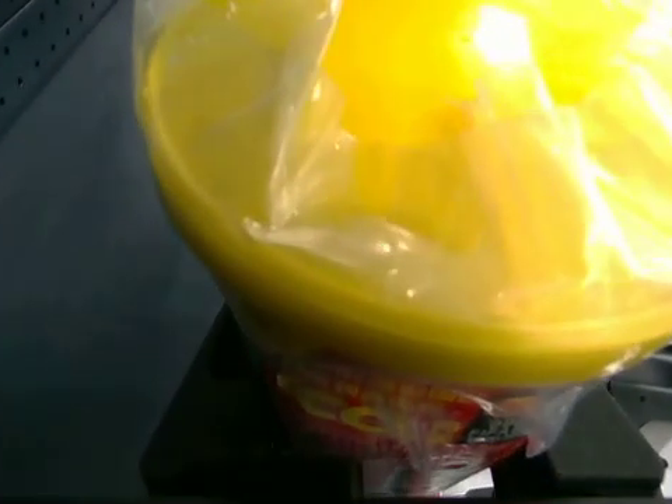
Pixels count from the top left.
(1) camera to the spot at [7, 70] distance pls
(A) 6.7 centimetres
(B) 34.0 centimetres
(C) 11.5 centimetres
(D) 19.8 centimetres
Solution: B
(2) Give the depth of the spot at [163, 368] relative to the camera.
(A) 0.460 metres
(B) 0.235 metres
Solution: B
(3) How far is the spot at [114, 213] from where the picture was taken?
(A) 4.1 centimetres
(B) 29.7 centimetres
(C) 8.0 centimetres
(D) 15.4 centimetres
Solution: B
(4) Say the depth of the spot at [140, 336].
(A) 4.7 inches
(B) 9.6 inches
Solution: B
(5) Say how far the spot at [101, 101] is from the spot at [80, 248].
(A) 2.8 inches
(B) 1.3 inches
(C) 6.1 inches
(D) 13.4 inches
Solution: C
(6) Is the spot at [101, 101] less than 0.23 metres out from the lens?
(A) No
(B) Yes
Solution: A
